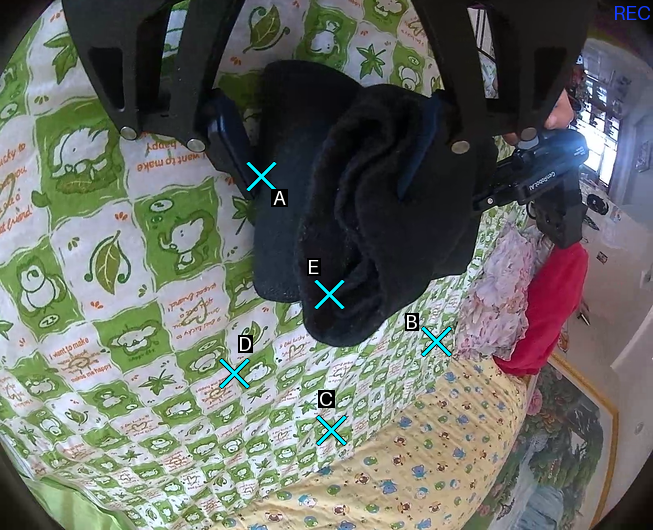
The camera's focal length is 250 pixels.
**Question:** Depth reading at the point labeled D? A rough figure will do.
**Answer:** About 7 inches

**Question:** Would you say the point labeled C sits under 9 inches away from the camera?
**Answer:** No

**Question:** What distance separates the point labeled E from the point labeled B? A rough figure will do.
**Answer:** About 21 inches

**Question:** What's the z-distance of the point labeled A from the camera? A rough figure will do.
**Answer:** About 4 inches

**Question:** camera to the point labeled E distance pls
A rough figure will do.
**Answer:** About 5 inches

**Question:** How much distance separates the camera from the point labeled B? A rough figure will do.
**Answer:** About 22 inches

